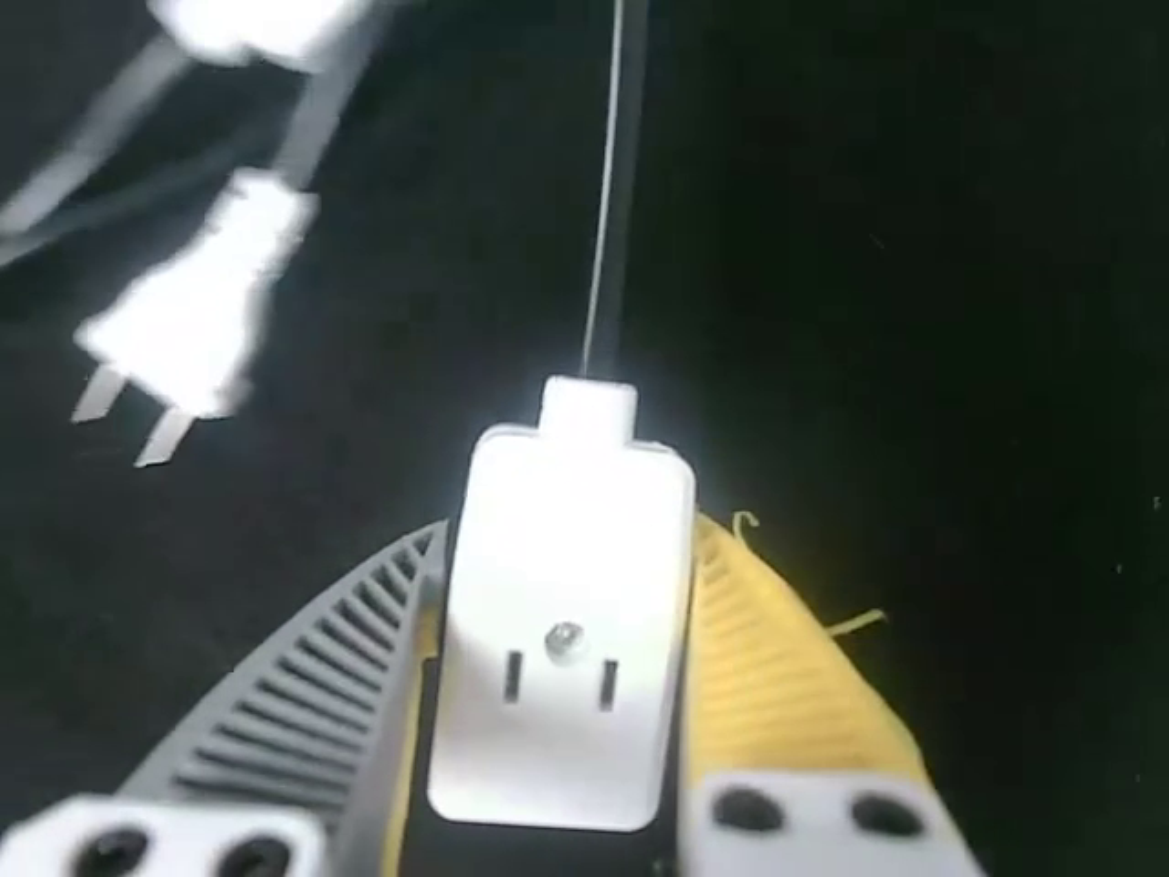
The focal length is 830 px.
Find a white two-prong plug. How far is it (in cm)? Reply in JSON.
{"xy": [179, 333], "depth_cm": 15.0}
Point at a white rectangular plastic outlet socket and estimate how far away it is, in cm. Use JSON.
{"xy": [570, 570], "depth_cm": 11.3}
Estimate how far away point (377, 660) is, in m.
0.098
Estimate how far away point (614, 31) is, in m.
0.145
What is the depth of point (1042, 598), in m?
0.167
